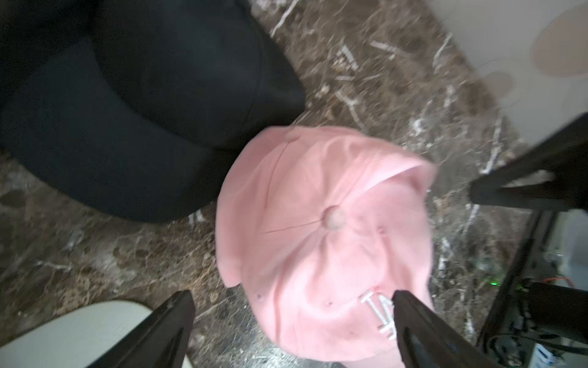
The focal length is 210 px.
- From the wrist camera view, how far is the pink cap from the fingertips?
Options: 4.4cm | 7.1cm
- 4.4cm
